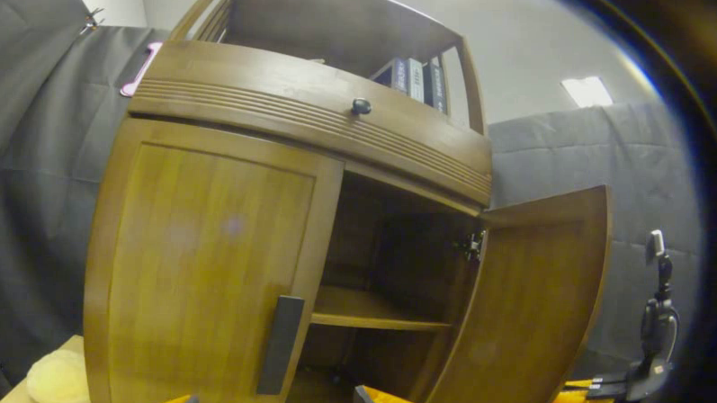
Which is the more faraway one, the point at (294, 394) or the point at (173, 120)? the point at (294, 394)
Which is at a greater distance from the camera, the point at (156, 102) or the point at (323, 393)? the point at (323, 393)
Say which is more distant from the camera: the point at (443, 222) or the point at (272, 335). the point at (443, 222)
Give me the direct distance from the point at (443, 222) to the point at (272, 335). 42.3 cm
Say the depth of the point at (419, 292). 57.2 cm
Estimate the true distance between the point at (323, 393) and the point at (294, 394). 7.3 cm
